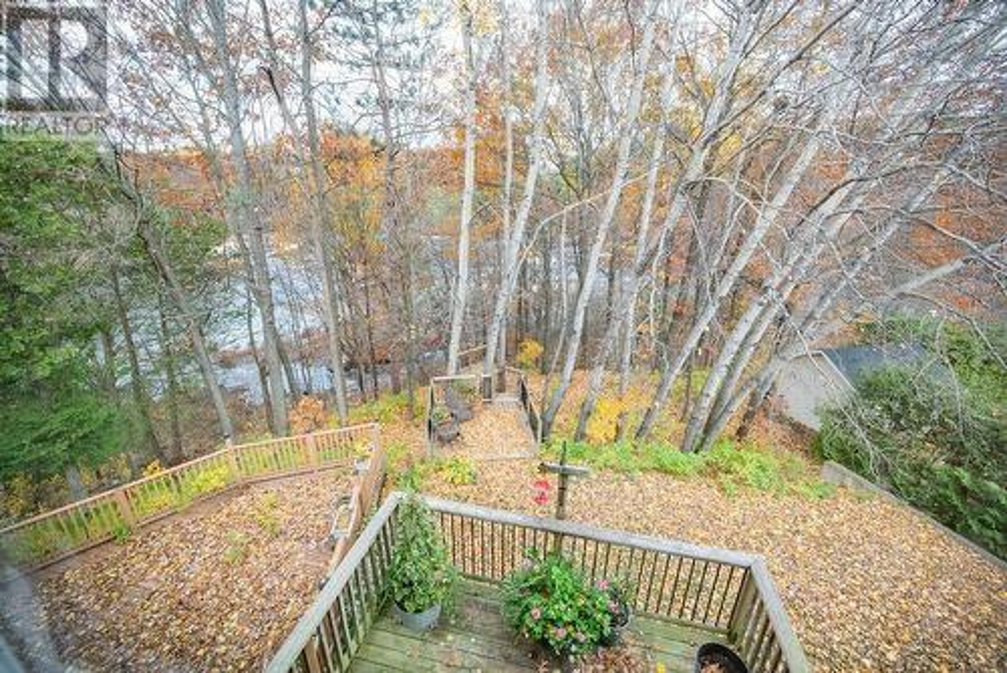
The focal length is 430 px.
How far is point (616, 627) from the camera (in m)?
3.21
